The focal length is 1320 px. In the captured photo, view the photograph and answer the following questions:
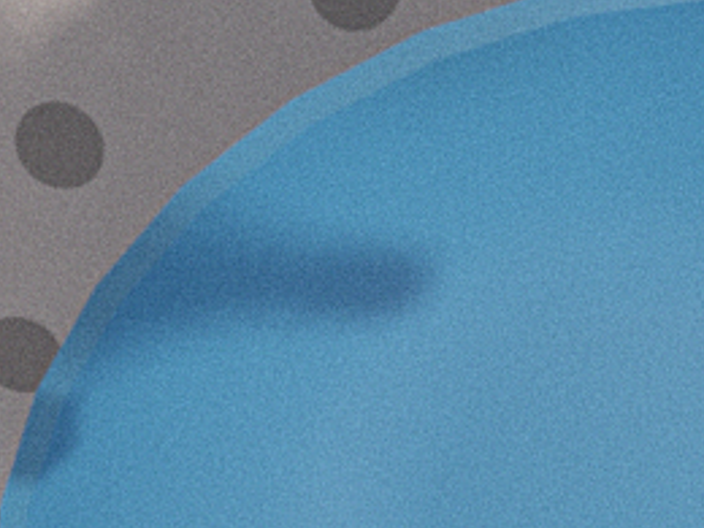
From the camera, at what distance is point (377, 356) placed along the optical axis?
0.577 ft

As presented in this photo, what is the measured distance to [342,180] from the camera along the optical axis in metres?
0.150

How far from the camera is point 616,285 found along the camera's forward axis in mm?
172

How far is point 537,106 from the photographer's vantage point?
0.485 feet

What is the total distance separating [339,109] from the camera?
131mm

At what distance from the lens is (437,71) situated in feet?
0.436

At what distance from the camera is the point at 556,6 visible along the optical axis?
12.5 centimetres
